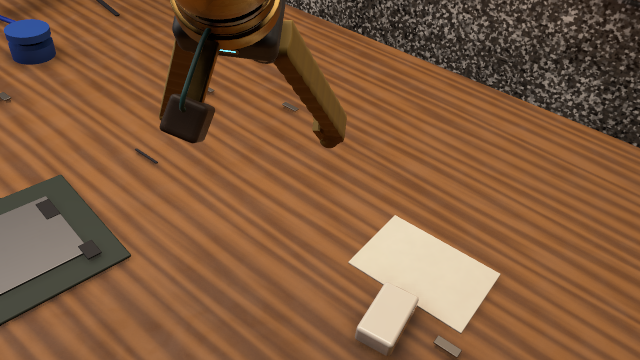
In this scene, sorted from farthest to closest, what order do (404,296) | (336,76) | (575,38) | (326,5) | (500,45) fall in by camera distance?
(326,5), (500,45), (575,38), (336,76), (404,296)

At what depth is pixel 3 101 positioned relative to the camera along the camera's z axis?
1001mm

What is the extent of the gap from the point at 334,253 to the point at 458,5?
2.942 ft

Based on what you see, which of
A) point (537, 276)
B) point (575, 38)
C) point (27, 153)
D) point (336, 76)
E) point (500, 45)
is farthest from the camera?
point (500, 45)

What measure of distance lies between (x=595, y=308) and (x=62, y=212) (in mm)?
773

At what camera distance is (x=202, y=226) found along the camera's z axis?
80.4 centimetres

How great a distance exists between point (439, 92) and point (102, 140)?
2.241ft

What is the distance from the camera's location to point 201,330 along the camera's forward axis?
670 mm

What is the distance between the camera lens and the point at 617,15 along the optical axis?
1.186 m

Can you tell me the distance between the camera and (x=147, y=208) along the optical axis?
82.2 centimetres

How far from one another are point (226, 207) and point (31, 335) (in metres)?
0.313

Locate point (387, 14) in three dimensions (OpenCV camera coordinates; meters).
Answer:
(0.193, -0.473, 1.542)

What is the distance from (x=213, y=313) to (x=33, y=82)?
2.192 feet

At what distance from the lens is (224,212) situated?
83.0 centimetres

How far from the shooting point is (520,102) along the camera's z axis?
1.156m

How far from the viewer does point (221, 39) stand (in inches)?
12.94

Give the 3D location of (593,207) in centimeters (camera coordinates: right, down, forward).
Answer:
(46.3, 4.7, 91.3)

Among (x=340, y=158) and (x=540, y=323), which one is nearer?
(x=540, y=323)

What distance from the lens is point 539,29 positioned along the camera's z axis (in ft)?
4.275

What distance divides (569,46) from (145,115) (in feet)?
3.206

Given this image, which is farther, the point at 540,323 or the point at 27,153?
the point at 27,153

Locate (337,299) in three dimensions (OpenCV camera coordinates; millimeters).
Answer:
(23, 160, 723)

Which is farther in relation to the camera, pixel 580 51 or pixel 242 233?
pixel 580 51
